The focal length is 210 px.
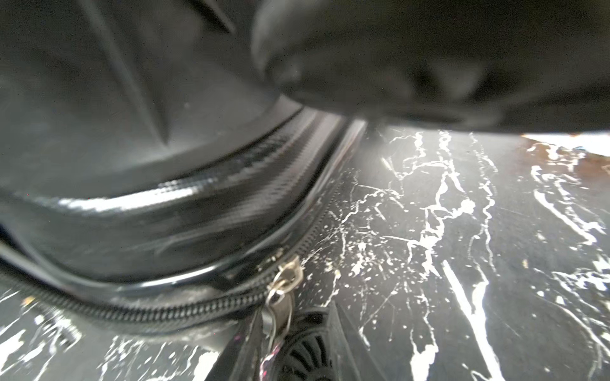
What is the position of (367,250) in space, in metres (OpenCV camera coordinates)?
(0.063, 0.048, 0.191)

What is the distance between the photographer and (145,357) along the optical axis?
13.8 cm

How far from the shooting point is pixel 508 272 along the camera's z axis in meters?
0.180

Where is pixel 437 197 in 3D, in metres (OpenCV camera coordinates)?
(0.155, 0.006, 0.235)

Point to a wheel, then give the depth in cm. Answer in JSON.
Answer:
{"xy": [307, 356], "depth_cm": 6.3}

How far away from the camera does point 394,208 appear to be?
0.735ft

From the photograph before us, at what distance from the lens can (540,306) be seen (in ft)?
0.534

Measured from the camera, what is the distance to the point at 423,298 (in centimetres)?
16.5

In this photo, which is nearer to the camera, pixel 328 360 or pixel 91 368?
pixel 328 360

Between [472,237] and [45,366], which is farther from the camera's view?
[472,237]

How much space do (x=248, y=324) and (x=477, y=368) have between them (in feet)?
0.531

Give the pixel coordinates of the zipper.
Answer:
(185,311)

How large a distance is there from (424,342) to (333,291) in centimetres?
6.7

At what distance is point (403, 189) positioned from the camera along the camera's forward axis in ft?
0.795

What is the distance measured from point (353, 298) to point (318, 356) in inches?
4.42

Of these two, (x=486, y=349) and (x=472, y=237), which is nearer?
(x=486, y=349)

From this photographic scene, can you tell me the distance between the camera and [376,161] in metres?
0.276

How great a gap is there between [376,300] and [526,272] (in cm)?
13.5

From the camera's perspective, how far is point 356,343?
7.0 centimetres
